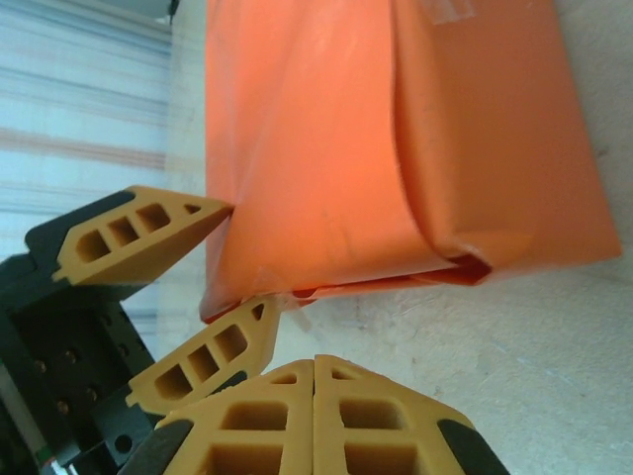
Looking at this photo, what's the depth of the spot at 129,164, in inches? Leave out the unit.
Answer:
28.6
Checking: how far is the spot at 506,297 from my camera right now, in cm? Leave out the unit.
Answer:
13.1
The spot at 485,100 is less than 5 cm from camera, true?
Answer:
No.
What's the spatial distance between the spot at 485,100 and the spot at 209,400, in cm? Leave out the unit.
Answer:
8.0
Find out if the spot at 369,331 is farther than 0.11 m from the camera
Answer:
Yes.
